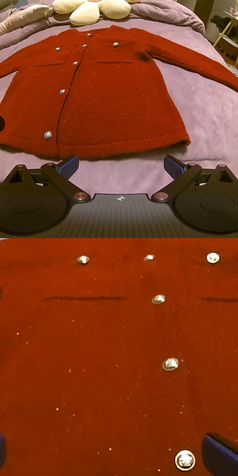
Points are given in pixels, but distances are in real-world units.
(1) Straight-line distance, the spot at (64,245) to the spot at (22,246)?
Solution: 0.079 m
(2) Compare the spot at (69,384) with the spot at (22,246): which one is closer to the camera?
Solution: The spot at (69,384)
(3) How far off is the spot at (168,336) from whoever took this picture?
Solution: 0.350 m
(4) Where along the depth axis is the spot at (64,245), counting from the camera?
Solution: 0.508 m
